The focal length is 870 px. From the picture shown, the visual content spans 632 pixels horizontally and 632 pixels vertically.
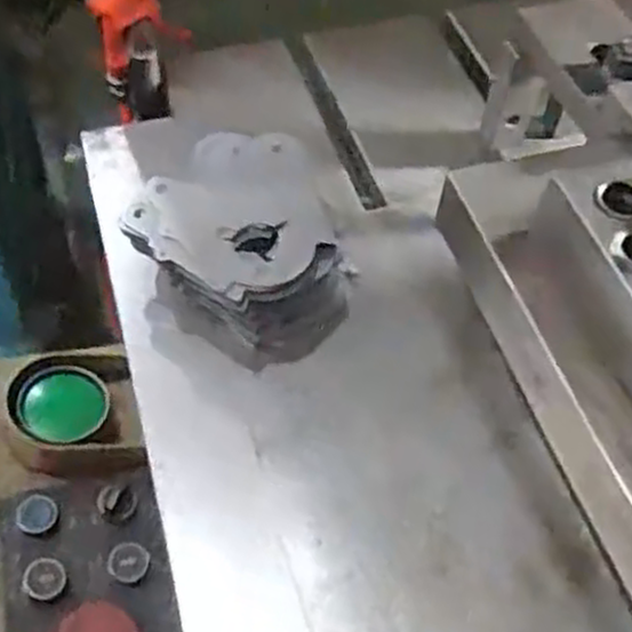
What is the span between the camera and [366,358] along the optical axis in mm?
663

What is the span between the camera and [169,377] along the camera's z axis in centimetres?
62.9

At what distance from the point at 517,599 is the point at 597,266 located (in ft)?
0.736

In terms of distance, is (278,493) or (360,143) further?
(360,143)

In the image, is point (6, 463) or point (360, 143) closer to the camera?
point (6, 463)

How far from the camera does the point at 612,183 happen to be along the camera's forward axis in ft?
1.645

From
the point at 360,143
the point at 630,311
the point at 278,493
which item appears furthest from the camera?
the point at 360,143

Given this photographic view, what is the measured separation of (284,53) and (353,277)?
28.7 cm

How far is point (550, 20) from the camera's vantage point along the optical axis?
698 millimetres

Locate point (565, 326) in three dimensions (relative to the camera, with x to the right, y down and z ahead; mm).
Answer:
(143, 6, 504)

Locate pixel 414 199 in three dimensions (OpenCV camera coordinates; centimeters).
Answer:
(8.4, -10.0, 74.8)

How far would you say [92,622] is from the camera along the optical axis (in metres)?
0.595

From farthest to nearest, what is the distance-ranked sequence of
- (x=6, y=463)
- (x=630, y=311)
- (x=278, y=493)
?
(x=6, y=463)
(x=278, y=493)
(x=630, y=311)

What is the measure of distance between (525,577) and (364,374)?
183 millimetres

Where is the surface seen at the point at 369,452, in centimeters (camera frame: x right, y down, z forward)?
(3.8, 9.7, 61.9)

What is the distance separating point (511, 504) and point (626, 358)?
0.574ft

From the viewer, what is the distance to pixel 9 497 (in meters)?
0.640

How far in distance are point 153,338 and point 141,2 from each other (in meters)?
0.330

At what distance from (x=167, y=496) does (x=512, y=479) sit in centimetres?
24.0

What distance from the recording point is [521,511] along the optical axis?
1.956 ft

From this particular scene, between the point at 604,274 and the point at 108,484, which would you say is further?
the point at 108,484

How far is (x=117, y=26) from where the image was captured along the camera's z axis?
79.8cm

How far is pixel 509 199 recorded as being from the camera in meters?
0.554
